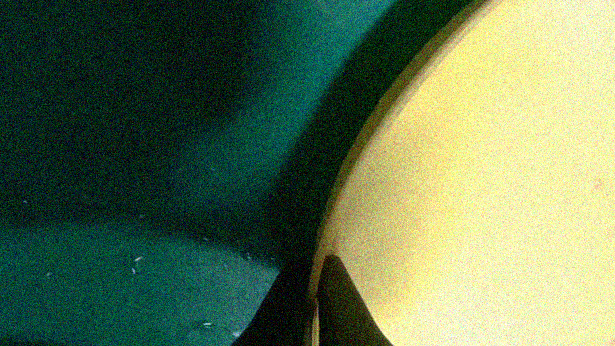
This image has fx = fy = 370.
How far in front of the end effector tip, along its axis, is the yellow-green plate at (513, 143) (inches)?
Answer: ~0.6 in.
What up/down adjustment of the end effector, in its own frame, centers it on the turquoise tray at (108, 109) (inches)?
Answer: Up: 1.8 in.
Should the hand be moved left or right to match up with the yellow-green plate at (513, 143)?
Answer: Right.
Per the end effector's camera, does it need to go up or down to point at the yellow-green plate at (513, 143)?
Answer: Up.
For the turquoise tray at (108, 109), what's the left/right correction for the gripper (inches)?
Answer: Left: 1.6 in.
